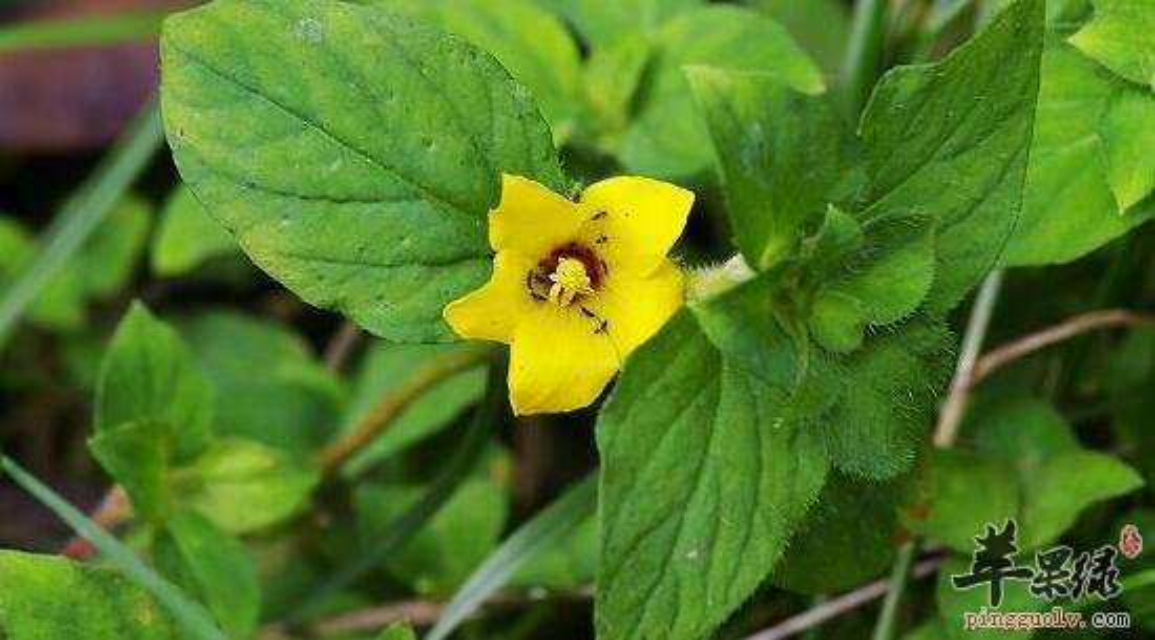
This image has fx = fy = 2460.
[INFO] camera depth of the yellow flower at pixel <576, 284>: 20.2cm
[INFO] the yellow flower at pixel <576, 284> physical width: 2.1cm
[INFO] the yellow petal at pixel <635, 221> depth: 20.1cm
